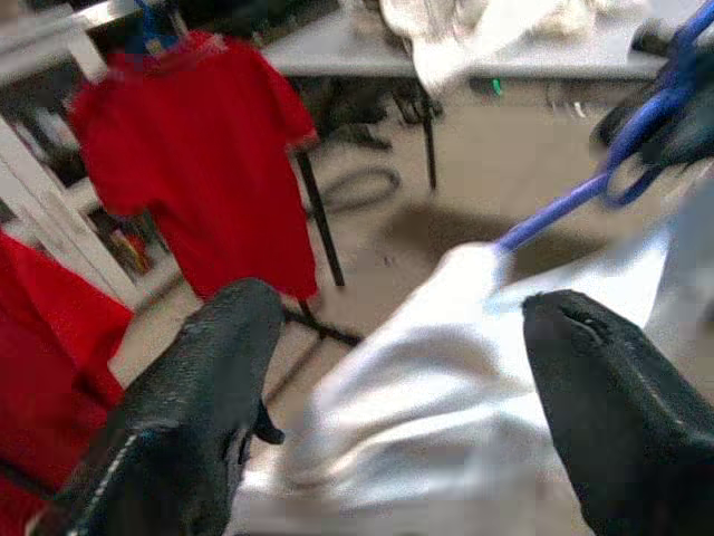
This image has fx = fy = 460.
Estimate depth: the spot at pixel (102, 344). Round it. Reply in plain English.
It's 27 in away.
Which is nearer in depth, the spot at pixel (288, 112) or the spot at pixel (258, 401)? Reply in plain English.
That would be the spot at pixel (258, 401).
Where along the depth axis is the spot at pixel (571, 63), counting from the camera? Round it. Reply in plain English.
26 in.
The spot at pixel (466, 342) is how far from the camera? Round it. Reply in plain English.
It's roughly 4 in from the lens.
The spot at pixel (93, 329) is it farther from camera than the spot at pixel (248, 375)? Answer yes or no.
Yes
Measure the straight-line distance from the spot at pixel (93, 329) to the spot at pixel (248, 375). Round it. Reply in plain English.
About 28 in.
